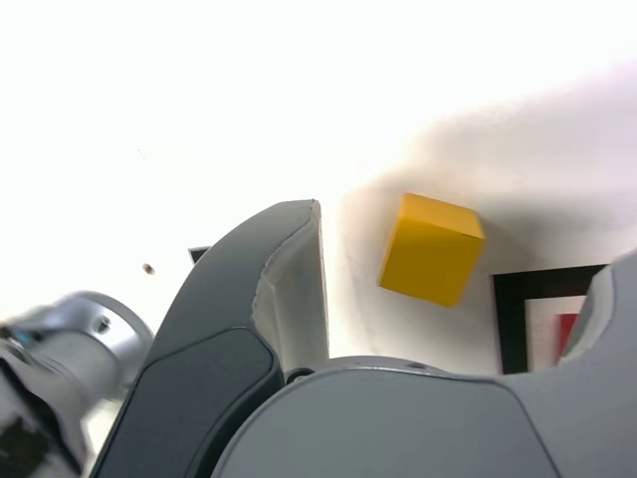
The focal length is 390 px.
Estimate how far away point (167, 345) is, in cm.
7.4
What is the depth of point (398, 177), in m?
0.215
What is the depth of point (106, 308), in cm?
30.1
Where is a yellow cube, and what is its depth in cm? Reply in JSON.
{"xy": [434, 248], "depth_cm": 18.2}
